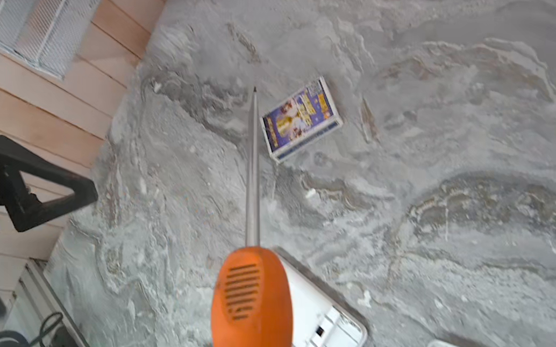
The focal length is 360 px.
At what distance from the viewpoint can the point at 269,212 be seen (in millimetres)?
426

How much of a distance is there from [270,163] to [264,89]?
0.105 metres

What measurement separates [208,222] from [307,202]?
0.476 feet

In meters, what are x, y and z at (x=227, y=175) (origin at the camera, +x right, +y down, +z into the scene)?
(-0.071, 0.003, 0.480)

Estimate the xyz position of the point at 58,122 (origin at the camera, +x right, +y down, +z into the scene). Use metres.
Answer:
(-0.439, -0.096, 0.687)

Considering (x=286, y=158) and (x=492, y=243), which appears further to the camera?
(x=286, y=158)

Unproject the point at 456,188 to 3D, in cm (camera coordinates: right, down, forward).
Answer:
(15.4, 1.3, 33.0)

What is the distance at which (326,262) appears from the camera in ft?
1.209

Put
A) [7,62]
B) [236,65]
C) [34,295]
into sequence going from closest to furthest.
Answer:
[236,65]
[7,62]
[34,295]

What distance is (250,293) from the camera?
0.091 metres

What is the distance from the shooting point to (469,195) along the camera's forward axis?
0.322 metres

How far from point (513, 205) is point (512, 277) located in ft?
0.176

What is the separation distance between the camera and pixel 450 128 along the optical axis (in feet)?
1.145

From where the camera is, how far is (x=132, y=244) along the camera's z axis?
543mm

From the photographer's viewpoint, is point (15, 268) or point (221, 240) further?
point (15, 268)

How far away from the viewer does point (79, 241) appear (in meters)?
0.624

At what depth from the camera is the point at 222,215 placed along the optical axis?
1.517 feet

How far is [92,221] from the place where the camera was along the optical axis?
0.619 metres

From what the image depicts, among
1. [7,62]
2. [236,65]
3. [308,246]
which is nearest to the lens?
[308,246]

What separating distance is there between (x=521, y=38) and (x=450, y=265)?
19.9 centimetres

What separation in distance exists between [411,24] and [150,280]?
44.6 cm

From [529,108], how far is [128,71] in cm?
71.5

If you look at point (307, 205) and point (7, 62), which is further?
point (7, 62)
